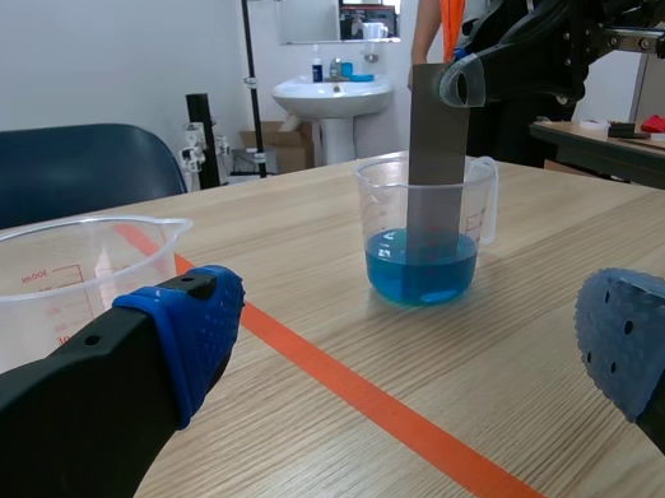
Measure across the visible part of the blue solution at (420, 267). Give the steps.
True span ~ 7.4 cm
Endpoints: (367, 262), (473, 273)
Span in the image = sqrt((473 - 367)**2 + (273 - 262)**2) = 107 px
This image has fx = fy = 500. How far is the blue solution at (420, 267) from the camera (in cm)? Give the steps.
Depth = focal length * true span / span in the image = 500 * 7.4 / 107 = 34.6 cm
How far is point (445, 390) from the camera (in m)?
0.261
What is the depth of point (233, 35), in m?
2.196
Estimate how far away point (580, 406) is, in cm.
24.7
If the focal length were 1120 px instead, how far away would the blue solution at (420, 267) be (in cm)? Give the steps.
Depth = focal length * true span / span in the image = 1120 * 7.4 / 107 = 77.5 cm
